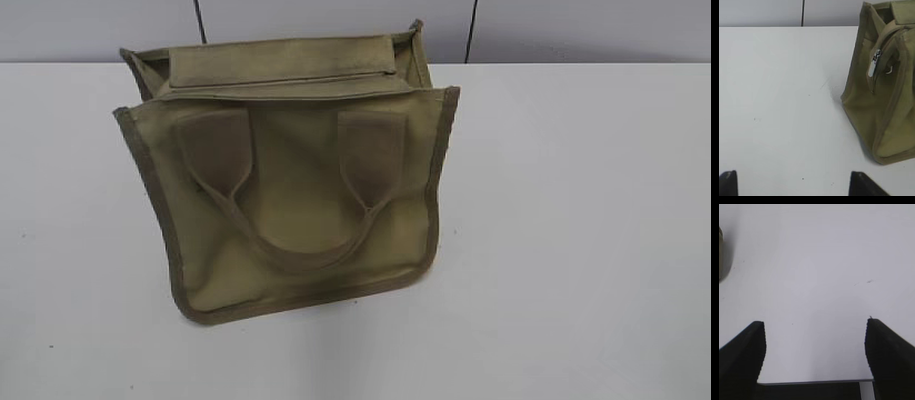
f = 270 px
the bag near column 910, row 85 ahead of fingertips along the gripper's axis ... 21.5 cm.
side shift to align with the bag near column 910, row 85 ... Right 14.3 cm.
